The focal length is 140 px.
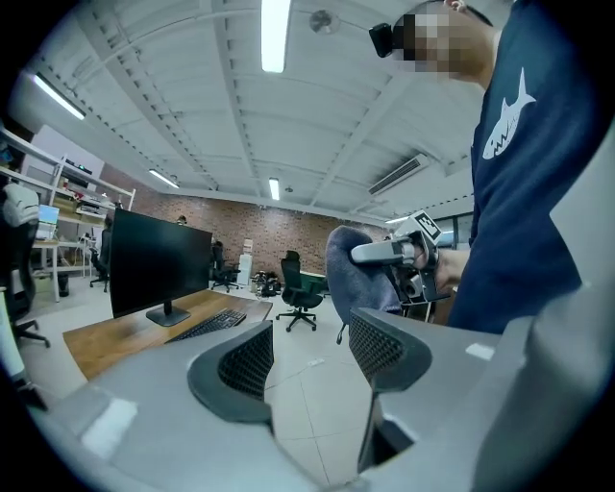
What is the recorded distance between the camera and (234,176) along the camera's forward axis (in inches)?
137.11

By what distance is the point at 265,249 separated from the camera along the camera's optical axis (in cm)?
427.6

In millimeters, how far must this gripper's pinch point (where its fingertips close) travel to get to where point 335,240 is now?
120

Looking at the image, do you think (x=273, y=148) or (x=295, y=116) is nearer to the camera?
(x=295, y=116)

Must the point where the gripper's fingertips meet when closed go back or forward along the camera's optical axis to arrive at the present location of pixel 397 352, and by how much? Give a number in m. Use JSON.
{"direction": "back", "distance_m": 0.061}

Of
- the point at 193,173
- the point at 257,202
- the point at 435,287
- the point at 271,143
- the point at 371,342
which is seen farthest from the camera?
the point at 257,202

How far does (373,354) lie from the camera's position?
0.211 ft

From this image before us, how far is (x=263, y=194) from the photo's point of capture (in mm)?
4441

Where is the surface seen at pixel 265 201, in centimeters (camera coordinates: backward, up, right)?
(-446.8, 131.1, -137.8)

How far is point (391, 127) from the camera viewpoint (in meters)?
1.49

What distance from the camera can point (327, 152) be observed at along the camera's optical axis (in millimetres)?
2330

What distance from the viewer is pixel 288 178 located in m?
3.40

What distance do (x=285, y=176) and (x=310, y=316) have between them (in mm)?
3131

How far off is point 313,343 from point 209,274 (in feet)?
4.91

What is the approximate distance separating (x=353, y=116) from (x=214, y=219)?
443.3 cm

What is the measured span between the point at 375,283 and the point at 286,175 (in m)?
3.58

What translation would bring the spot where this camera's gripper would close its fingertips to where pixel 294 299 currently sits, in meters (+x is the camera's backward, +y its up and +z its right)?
(-1.847, -0.757, -0.206)

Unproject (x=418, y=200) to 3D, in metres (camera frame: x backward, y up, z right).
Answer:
(-3.335, 1.141, 3.003)

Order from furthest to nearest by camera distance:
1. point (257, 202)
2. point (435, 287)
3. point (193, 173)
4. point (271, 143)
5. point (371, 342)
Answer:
point (257, 202)
point (193, 173)
point (271, 143)
point (435, 287)
point (371, 342)

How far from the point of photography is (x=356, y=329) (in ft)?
0.28

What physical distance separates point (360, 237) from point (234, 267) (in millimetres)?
3982

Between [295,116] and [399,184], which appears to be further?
[399,184]

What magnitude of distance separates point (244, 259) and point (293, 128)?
336.7 cm

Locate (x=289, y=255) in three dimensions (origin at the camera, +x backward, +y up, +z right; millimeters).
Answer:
(-2341, -215, -308)

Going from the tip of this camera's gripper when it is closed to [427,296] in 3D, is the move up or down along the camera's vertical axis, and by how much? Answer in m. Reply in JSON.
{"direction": "down", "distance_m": 0.032}

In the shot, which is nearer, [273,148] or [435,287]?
[435,287]

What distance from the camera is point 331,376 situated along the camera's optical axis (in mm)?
1059
